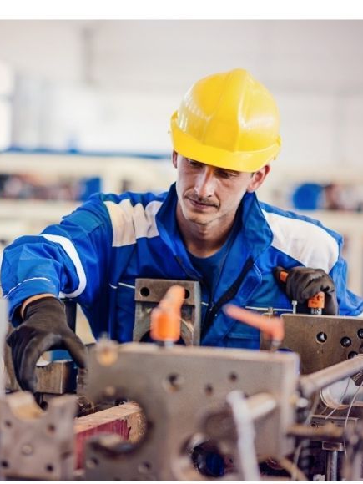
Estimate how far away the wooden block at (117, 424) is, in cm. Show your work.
Endpoints: (75, 452), (143, 417)
Actual size: about 13.1 cm
Size in the image = sqrt((143 - 75)^2 + (452 - 417)^2) = 76 px
Focal length: about 1250 px
Depth = focal length * actual size / size in the image = 1250 * 13.1 / 76 = 215.5 cm
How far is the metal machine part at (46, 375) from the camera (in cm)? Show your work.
Endpoints: (6, 373), (77, 378)
Actual size: about 13.2 cm
Size in the image = sqrt((77 - 6)^2 + (378 - 373)^2) = 71 px
Depth = focal length * actual size / size in the image = 1250 * 13.2 / 71 = 232.4 cm
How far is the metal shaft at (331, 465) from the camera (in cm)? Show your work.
Endpoints: (332, 450), (331, 481)
Actual size: about 5.2 cm
Size in the image = sqrt((332 - 331)^2 + (481 - 450)^2) = 31 px
Depth = focal length * actual size / size in the image = 1250 * 5.2 / 31 = 209.7 cm
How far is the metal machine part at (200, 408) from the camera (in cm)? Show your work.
Endpoints: (84, 394), (296, 408)
Actual size: about 30.1 cm
Size in the image = sqrt((296 - 84)^2 + (408 - 394)^2) = 212 px
Depth = focal length * actual size / size in the image = 1250 * 30.1 / 212 = 177.5 cm
